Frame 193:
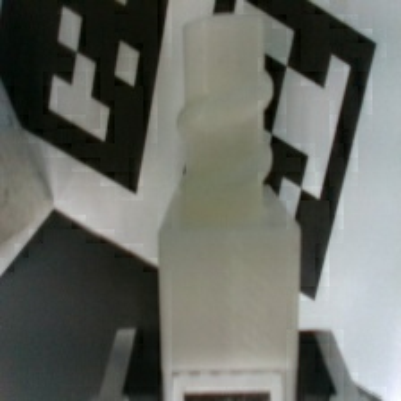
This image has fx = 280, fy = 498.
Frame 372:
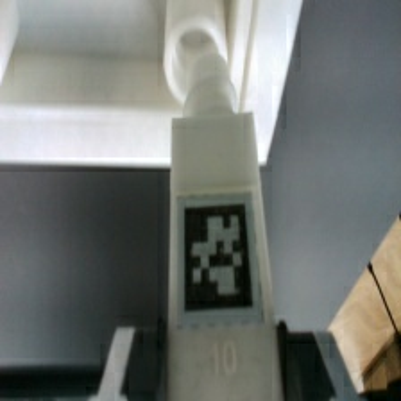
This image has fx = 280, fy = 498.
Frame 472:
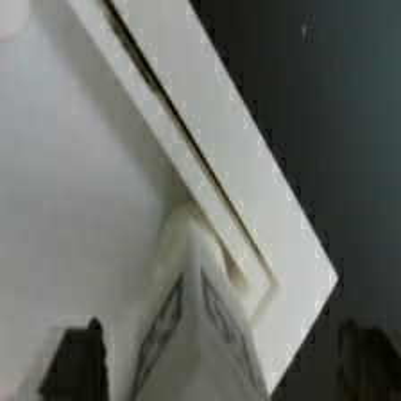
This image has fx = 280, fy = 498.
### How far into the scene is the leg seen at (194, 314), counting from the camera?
approx. 2.8 inches

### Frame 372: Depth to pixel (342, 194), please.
approx. 10.0 inches

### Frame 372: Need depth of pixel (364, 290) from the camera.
approx. 86.5 inches

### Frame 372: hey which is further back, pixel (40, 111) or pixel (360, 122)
pixel (360, 122)

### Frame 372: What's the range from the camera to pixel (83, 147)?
approx. 6.7 inches

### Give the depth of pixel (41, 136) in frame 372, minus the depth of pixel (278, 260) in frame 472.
1.7 inches

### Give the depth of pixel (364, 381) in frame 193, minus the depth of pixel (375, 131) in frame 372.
-4.8 inches

